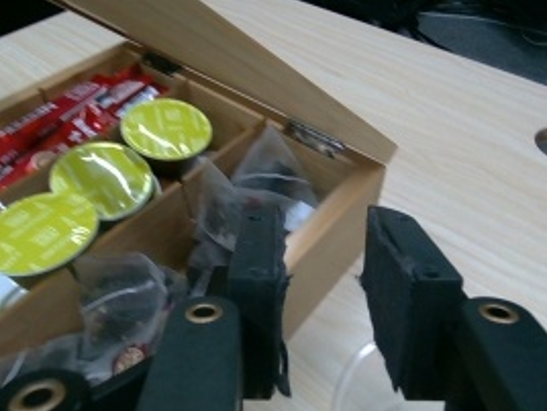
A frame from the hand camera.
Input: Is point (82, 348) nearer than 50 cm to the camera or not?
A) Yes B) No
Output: A)
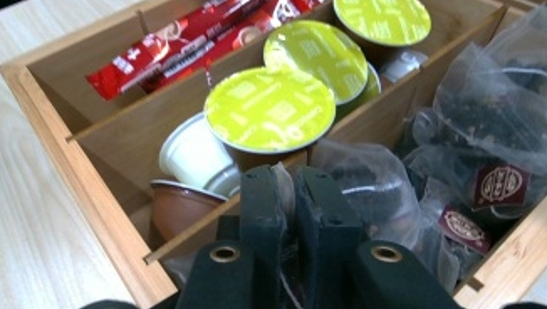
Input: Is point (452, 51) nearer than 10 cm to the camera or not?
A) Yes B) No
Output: B)
